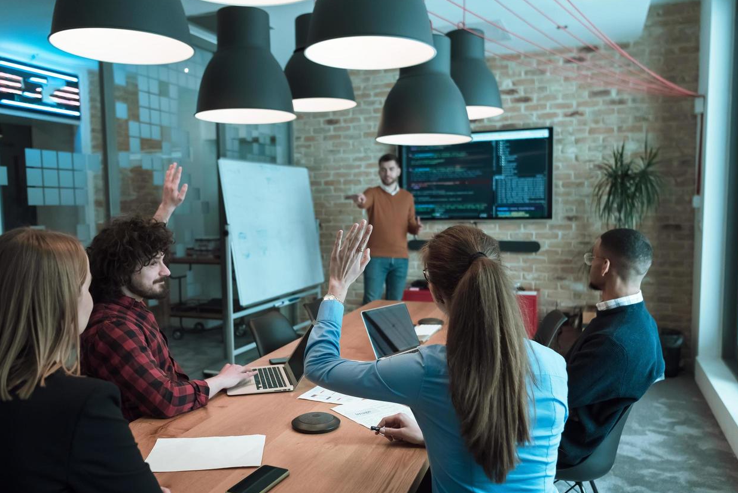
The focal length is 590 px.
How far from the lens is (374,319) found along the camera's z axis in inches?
100

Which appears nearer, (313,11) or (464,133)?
(313,11)

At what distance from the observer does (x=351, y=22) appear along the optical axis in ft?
5.28

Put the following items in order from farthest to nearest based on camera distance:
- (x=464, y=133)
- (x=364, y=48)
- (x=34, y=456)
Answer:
(x=464, y=133) > (x=364, y=48) > (x=34, y=456)

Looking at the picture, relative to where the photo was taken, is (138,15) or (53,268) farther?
(138,15)

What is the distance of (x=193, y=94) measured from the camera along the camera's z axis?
192 inches

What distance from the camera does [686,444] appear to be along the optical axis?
341 cm

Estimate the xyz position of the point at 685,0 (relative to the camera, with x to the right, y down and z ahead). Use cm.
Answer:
(254, -198, 482)

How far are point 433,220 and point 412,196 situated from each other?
1.18 ft

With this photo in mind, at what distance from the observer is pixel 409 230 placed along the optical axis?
536cm

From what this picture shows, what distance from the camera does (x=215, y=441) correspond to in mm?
1654

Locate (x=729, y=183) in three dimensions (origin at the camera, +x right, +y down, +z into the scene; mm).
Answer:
(2589, -450, 4287)

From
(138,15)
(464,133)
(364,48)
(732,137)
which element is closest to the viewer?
(138,15)

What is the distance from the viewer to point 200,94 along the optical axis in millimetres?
2351

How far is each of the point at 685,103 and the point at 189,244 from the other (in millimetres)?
4276

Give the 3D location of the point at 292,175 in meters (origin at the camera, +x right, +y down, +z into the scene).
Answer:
(-0.72, -0.66, 5.50)

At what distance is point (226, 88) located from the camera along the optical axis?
2239 mm

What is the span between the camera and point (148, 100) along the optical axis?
14.3ft

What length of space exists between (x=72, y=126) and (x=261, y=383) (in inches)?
95.8

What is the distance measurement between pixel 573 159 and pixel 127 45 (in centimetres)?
438

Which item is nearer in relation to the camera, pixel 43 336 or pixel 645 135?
pixel 43 336

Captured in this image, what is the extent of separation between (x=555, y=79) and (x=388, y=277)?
2.32m

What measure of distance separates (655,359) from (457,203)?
12.6 feet
